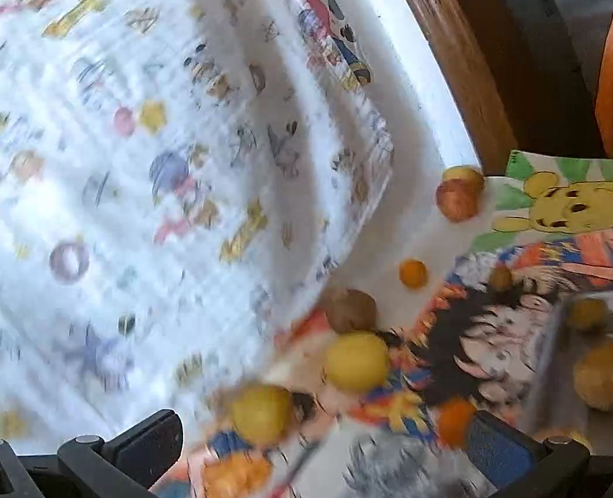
For this image, is the camera closer to the spot at x=460, y=363 or not, when compared with the spot at x=456, y=438? Reply YES or NO.
NO
Order the spot at x=15, y=294 and the spot at x=115, y=315 by distance to the camera: which is closest?
spot at x=15, y=294
Distance of the spot at x=115, y=315 relative to the spot at x=460, y=363 in metres? No need to be exact.
0.30
Find the distance between the spot at x=498, y=14 and the camera. (in metres) No need to be exact.
0.64
Which of the spot at x=521, y=91 or the spot at x=104, y=252 is the shorter distance from the camera?
spot at x=104, y=252
What's the straight distance from the spot at x=498, y=14 over to the spot at x=521, y=91 in metres? No need to be exact.
0.14
